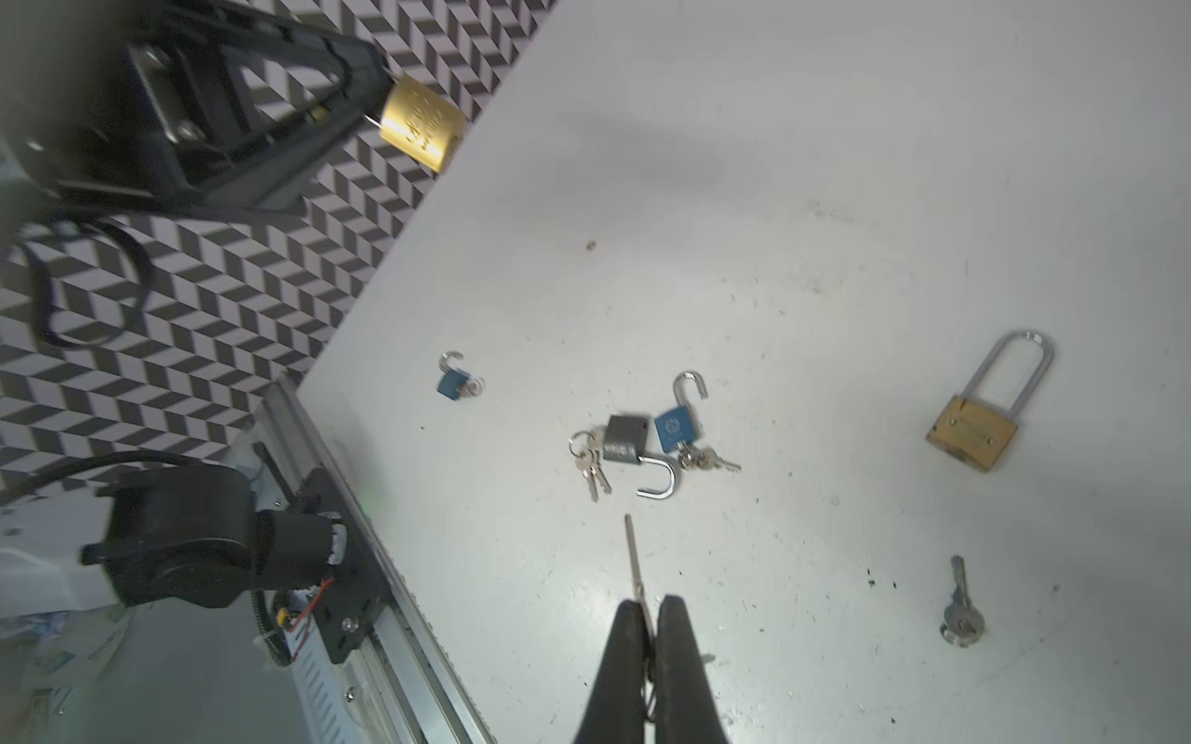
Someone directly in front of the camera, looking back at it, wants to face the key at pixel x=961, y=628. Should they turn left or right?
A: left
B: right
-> A
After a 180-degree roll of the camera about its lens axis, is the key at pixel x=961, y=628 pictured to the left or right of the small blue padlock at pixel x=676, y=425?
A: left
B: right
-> A
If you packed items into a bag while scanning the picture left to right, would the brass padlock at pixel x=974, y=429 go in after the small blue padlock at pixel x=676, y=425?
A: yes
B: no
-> A
